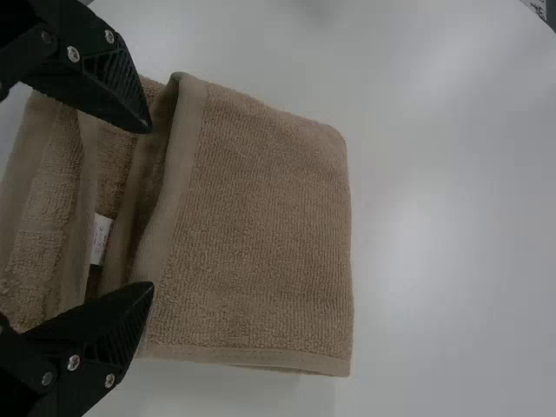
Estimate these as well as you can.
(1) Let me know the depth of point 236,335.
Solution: 192 millimetres.
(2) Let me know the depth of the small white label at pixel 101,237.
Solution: 197 millimetres.
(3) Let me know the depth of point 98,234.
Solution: 197 millimetres.
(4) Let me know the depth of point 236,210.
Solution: 214 millimetres.
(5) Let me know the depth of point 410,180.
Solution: 359 millimetres.
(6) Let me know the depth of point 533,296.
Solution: 370 millimetres.
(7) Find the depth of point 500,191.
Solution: 417 millimetres.
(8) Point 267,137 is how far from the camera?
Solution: 236 millimetres.
